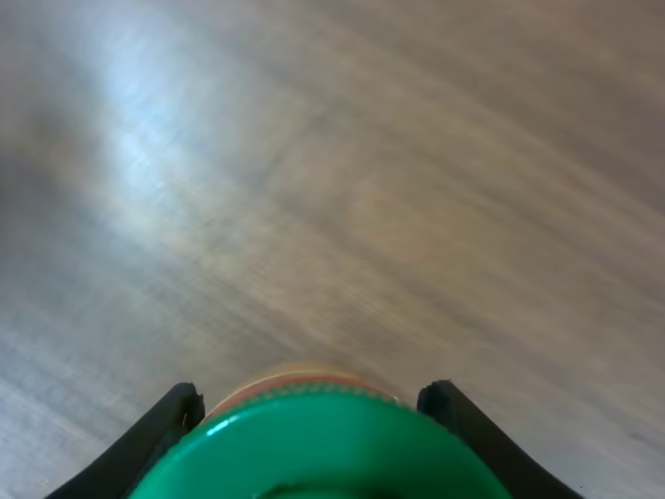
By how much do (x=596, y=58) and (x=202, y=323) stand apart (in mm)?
242

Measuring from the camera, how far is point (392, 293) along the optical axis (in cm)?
21.4

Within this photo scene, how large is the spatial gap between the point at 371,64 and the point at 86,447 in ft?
0.739

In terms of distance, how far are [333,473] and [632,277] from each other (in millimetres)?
216

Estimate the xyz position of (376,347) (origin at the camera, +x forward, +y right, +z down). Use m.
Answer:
(0.209, 0.020, 0.045)

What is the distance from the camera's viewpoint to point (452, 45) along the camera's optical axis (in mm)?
234

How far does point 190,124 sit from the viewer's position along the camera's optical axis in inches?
8.59

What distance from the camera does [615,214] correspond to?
0.749 ft

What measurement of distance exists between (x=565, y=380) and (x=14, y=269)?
263 millimetres

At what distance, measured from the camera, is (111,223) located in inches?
8.19

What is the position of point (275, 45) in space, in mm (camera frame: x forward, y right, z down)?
(227, -29, -104)

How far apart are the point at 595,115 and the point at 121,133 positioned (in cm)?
23.9

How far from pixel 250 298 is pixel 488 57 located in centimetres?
17.3

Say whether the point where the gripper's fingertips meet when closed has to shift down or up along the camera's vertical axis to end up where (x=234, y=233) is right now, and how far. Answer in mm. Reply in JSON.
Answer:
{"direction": "up", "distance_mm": 41}

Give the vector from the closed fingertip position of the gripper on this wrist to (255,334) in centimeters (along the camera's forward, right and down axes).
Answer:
(11.1, -3.1, 0.5)

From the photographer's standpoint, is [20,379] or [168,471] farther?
[20,379]

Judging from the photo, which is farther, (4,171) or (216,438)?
(4,171)

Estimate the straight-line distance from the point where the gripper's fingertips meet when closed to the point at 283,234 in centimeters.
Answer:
12.7

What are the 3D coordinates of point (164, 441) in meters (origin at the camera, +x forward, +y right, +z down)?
(0.068, -0.026, 0.030)

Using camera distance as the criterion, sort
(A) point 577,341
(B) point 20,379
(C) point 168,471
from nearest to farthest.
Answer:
1. (C) point 168,471
2. (B) point 20,379
3. (A) point 577,341

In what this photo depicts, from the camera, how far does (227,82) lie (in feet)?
0.730

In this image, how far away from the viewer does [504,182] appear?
22.6 centimetres

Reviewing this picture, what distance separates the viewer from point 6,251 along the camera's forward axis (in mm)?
202

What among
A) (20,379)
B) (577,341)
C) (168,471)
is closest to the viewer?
(168,471)

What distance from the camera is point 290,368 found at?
8.08 inches

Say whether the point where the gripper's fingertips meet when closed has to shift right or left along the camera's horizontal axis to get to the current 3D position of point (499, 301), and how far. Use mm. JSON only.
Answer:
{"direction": "right", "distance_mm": 84}
